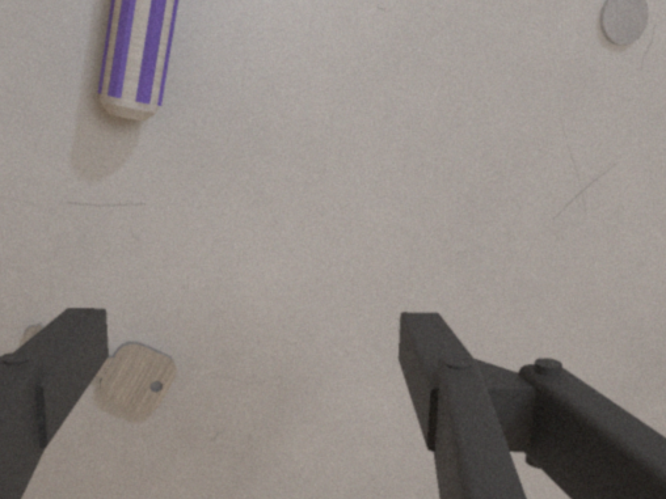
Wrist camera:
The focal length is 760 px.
[request] How far does the camera sit from the key at <131, 375>?
1: 34.2 cm 2: 24.1 cm
[reply] 2
[request] camera to the coin at <624, 16> distance pls
1: 47.3 cm 2: 26.9 cm
[reply] 2
[request] From the camera, how far is pixel <341, 248>?
1: 25.7 cm 2: 43.0 cm
[reply] 1
[request] For this image, determine the depth of pixel <197, 195>.
1: 104.2 cm 2: 23.8 cm 3: 63.7 cm 4: 38.9 cm
[reply] 2
[request] Need depth of pixel <591, 187> from the camera.
1: 28.4 cm 2: 13.8 cm
[reply] 1
[request] Pixel <209, 75> or pixel <623, 346>: which one is farther away from the camera?
1: pixel <623, 346> 2: pixel <209, 75>
[reply] 1
